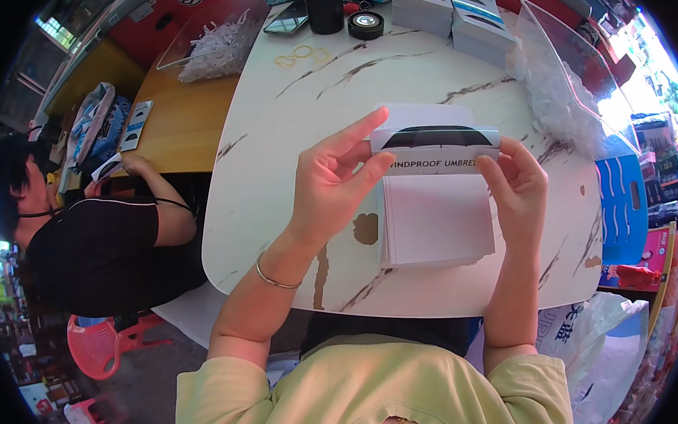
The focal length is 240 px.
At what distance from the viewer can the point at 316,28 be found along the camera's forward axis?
14.53 inches

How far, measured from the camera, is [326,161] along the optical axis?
0.19 metres

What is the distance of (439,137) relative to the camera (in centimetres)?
18.3

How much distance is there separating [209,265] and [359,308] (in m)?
0.23

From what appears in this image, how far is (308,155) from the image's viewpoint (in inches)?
7.46

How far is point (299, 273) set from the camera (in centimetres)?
23.8

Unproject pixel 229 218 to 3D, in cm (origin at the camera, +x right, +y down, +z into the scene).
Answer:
(-16.4, 0.9, 33.0)

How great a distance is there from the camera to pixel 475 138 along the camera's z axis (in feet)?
0.58

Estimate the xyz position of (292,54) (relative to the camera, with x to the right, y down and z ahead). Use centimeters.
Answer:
(-8.9, -29.8, 37.0)

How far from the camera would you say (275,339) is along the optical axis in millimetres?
1003

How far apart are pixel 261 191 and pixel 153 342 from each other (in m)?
1.31

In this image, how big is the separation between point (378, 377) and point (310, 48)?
518 mm

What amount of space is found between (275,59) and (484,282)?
518mm

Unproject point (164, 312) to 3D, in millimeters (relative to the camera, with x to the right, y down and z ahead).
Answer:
(-677, 379, 668)

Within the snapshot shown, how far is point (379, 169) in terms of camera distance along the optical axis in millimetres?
191

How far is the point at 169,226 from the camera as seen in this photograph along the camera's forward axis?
0.43 meters

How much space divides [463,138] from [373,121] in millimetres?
80
